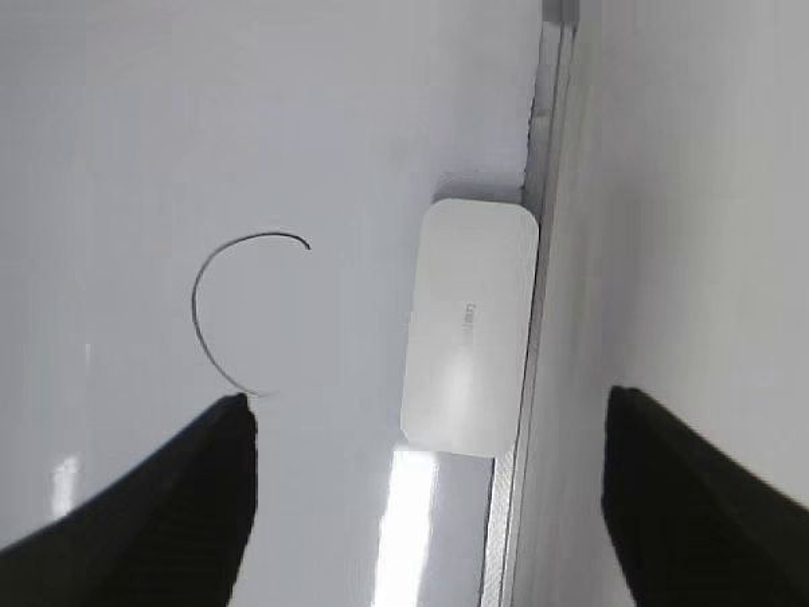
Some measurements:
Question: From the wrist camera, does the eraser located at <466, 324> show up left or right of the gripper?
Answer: To grasp the eraser located at <466, 324>, the jaws have to slide right.

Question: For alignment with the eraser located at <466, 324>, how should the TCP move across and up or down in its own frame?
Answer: The alignment correction needed for the eraser located at <466, 324> in the end effector's frame is 26 millimetres right and 88 millimetres down.

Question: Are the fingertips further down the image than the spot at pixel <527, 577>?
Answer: No.

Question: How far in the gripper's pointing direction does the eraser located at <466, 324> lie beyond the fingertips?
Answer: Ignoring sideways offset, the eraser located at <466, 324> is ahead of the fingertips along the tool axis by 219 millimetres.

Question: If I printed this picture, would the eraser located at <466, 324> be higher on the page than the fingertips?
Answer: Yes.

